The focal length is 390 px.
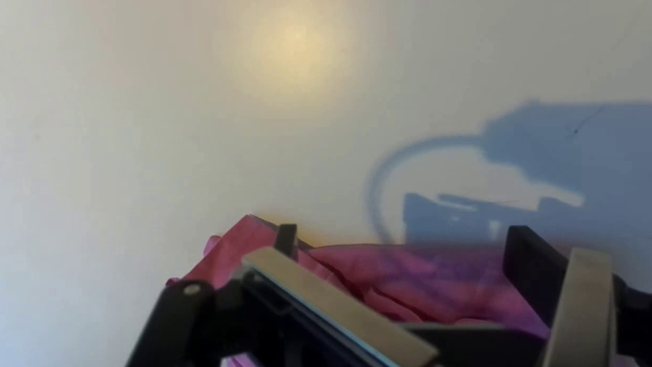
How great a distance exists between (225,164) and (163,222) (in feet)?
0.27

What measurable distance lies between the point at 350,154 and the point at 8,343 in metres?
0.44

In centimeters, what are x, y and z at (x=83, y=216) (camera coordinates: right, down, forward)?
(-22.5, 3.1, 36.3)

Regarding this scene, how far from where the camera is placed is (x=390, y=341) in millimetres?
77

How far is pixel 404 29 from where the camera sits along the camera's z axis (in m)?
0.26

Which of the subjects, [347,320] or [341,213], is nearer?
[347,320]

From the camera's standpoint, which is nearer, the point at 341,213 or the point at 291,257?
the point at 291,257

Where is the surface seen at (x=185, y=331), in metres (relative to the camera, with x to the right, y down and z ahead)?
(-0.031, 0.033, 0.086)

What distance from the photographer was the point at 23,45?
0.33 meters

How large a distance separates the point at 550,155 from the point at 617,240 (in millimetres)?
74

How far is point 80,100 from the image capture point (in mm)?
332

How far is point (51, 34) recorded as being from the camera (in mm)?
322

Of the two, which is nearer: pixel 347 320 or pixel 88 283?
pixel 347 320

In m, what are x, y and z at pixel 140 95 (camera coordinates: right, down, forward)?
(-0.151, -0.071, 0.318)

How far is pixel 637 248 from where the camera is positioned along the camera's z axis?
259 mm

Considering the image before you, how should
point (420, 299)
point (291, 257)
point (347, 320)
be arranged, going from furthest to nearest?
point (420, 299) > point (291, 257) > point (347, 320)

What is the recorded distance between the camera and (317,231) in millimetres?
310

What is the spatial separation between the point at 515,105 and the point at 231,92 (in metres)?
0.20

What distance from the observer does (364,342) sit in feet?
0.26

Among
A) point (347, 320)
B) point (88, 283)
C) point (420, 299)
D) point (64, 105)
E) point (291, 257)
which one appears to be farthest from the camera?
point (88, 283)

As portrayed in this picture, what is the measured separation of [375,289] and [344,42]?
184 mm

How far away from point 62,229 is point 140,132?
5.40 inches

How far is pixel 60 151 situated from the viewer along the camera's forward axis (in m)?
0.35
